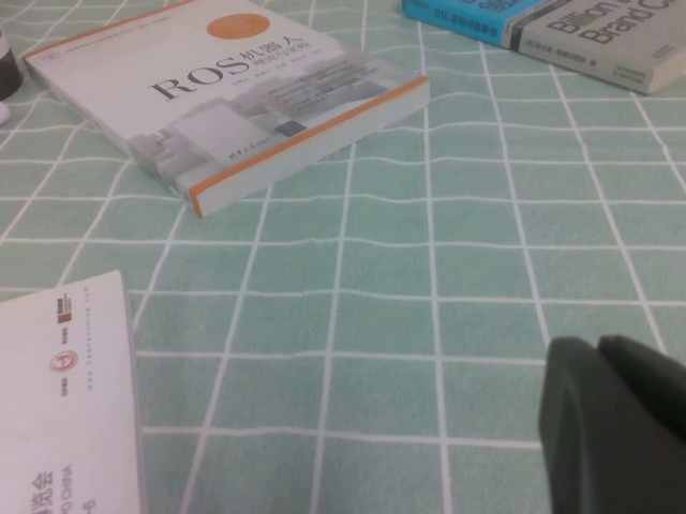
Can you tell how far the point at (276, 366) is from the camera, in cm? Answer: around 28.4 cm
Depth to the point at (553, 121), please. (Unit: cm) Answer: around 42.7 cm
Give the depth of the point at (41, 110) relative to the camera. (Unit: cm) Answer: around 47.7 cm
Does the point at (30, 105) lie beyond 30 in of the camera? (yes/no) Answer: no
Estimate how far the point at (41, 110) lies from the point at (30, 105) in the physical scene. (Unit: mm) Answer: around 15 mm
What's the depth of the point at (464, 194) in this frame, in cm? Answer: around 37.1 cm
